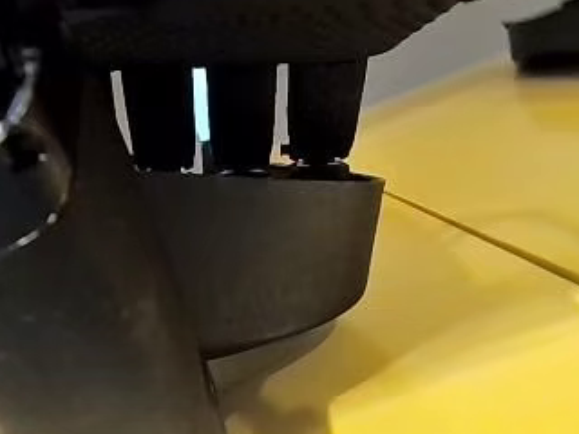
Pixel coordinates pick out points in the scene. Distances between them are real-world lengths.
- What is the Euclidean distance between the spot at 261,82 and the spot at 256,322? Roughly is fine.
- 2 inches
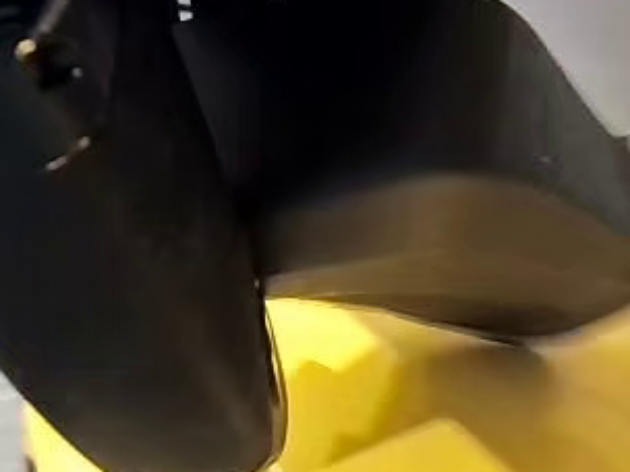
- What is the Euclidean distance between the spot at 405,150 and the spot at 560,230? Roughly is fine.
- 2 inches
